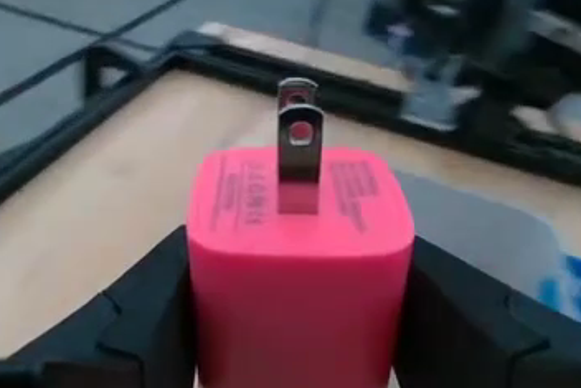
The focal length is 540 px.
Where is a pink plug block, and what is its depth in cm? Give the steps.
Pixel: (297, 274)
Edges: (193, 292), (403, 292)
Size in the image = 403 - 193 = 210 px
Real size: about 3.1 cm
Distance from the camera = focal length * real size / size in the image = 540 * 3.1 / 210 = 8.0 cm
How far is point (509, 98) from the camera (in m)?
0.560
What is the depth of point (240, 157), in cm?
10.1
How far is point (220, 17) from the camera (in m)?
3.116
